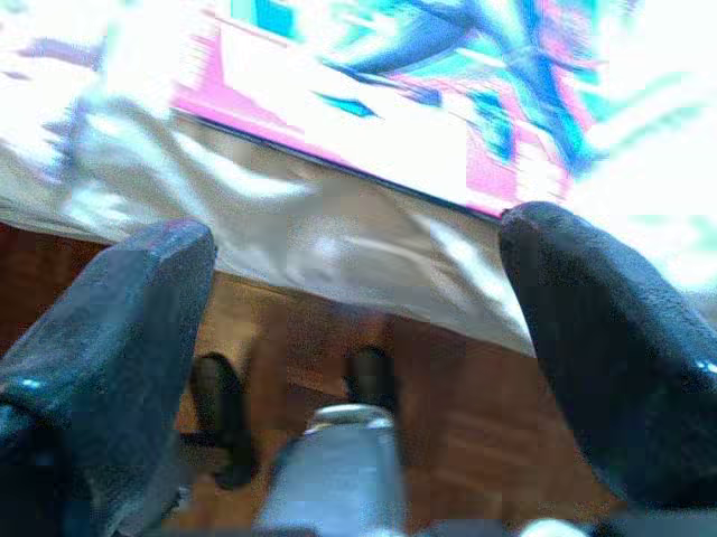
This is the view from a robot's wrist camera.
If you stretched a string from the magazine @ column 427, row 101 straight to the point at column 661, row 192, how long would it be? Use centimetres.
13.1 cm
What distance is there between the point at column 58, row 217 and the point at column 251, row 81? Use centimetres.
16.7 cm
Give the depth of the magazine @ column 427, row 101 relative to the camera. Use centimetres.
23.4 cm
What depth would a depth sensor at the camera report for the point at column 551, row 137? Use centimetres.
23.2 cm
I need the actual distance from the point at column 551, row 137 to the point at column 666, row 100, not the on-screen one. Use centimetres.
6.0 cm
